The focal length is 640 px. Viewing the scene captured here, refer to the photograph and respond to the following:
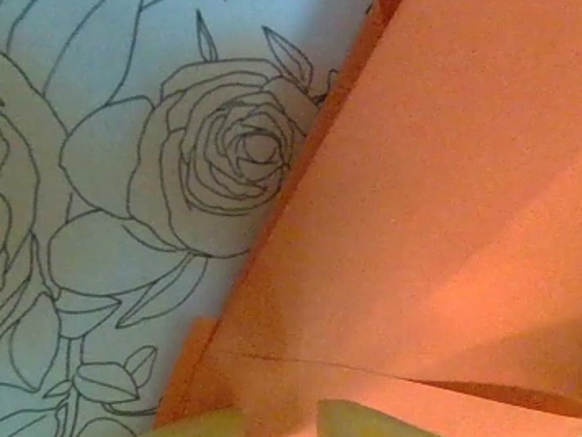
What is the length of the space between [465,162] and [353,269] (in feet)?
0.077

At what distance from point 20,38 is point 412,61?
4.9cm

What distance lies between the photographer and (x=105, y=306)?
3.08 inches

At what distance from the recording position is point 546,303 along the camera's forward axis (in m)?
0.118

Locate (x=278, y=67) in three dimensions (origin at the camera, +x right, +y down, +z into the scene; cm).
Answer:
(-0.2, -1.9, 8.0)

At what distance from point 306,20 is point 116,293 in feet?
0.137

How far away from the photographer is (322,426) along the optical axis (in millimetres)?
84

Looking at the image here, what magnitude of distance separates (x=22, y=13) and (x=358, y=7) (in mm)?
42

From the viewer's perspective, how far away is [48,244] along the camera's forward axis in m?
0.072

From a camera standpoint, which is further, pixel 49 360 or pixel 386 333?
pixel 386 333

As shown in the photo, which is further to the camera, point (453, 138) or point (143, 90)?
point (453, 138)

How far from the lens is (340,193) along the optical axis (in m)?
0.087

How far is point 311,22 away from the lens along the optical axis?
0.081 metres

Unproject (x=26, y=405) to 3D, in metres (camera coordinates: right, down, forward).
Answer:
(-0.032, 0.023, 0.077)

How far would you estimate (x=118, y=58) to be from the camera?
0.070 metres

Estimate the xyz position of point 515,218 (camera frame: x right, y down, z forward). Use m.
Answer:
(0.037, 0.000, 0.106)

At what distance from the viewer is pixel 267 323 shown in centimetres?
8.8

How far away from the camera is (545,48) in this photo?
97 millimetres

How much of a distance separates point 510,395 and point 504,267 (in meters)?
0.028

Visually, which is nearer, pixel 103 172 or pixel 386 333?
pixel 103 172
